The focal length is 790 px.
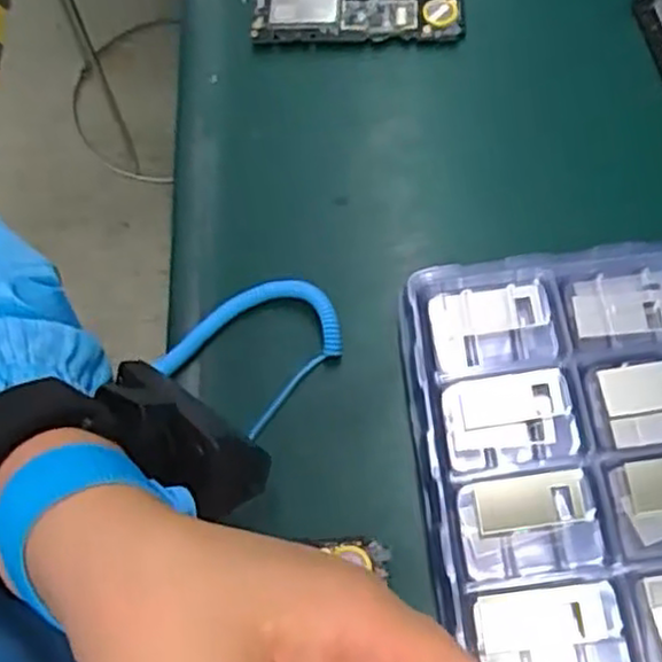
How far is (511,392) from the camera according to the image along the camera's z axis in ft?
1.135

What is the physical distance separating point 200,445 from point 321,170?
0.228m

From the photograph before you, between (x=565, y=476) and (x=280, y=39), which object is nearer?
(x=565, y=476)

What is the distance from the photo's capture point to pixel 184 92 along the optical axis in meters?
0.485

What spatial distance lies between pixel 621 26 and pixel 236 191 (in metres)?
0.245

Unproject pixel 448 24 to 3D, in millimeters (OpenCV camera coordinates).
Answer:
(70, -181, 484)

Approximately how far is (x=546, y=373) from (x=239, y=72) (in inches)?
10.58

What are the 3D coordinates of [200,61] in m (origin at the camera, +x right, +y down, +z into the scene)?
(-0.077, -0.160, 0.492)

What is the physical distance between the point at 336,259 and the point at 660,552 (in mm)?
215

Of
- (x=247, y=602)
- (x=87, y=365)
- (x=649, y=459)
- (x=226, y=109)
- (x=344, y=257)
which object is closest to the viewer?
(x=247, y=602)

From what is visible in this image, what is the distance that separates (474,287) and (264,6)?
0.245 m

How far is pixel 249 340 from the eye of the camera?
397 mm

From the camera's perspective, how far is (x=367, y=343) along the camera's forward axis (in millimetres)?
397

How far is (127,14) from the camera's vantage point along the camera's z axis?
4.681 feet

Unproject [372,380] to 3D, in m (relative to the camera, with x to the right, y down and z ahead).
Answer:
(0.021, 0.025, 0.393)

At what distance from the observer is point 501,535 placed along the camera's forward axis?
323 mm

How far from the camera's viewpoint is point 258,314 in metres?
0.406

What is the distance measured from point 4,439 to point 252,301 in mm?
189

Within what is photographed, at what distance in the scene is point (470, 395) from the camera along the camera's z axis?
1.139 ft

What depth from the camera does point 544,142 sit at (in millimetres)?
443

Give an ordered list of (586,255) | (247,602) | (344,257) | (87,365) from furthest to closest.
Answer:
(344,257) > (586,255) > (87,365) > (247,602)

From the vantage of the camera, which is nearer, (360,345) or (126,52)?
(360,345)

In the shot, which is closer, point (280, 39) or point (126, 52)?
point (280, 39)
